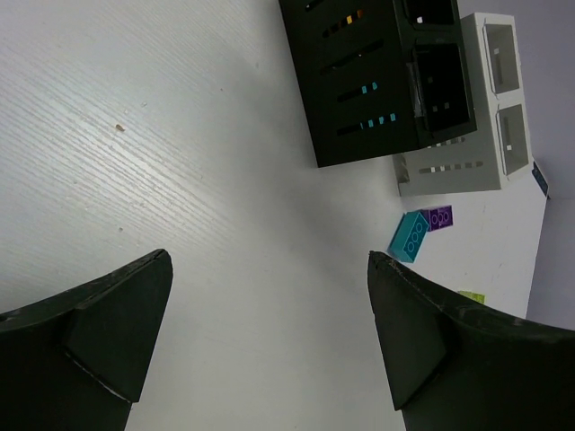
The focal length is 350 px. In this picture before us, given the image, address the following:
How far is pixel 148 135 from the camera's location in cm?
29.0

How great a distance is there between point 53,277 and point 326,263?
0.27 m

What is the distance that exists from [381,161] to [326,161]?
118 millimetres

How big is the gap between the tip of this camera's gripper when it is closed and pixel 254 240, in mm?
201

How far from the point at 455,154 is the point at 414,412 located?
1.264 ft

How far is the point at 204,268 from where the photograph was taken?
318 mm

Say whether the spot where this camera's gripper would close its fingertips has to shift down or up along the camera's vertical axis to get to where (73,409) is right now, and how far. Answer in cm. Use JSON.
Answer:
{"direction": "down", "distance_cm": 2.8}

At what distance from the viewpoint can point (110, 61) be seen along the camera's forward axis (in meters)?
0.27

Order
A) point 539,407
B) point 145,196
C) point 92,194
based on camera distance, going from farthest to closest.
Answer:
point 145,196, point 92,194, point 539,407

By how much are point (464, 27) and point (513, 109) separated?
13.3cm

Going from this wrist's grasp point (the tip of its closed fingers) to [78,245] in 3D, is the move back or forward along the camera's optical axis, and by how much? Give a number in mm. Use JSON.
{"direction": "forward", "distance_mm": 109}

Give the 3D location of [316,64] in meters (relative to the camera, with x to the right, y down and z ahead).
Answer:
(0.036, -0.157, 0.356)

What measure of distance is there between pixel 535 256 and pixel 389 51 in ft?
2.44

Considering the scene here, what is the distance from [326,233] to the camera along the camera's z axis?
406 millimetres

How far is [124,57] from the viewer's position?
0.917ft

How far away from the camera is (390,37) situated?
28.7cm

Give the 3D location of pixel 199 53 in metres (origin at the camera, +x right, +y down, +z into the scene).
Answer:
(-0.073, -0.150, 0.318)

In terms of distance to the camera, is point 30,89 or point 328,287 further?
point 328,287

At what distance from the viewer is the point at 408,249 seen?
46.6 cm

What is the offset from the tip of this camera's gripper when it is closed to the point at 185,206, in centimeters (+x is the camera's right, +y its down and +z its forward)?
(-7.8, -2.7, 15.9)

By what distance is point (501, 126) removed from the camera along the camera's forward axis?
0.45 meters

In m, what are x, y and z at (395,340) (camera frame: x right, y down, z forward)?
(0.037, 0.039, 0.112)

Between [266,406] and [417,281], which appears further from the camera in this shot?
[266,406]

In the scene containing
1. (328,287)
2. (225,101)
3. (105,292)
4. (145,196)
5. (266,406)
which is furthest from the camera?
(328,287)

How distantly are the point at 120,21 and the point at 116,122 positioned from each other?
8.1cm

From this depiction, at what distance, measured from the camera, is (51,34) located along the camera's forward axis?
0.821 feet

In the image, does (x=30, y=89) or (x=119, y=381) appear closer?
(x=119, y=381)
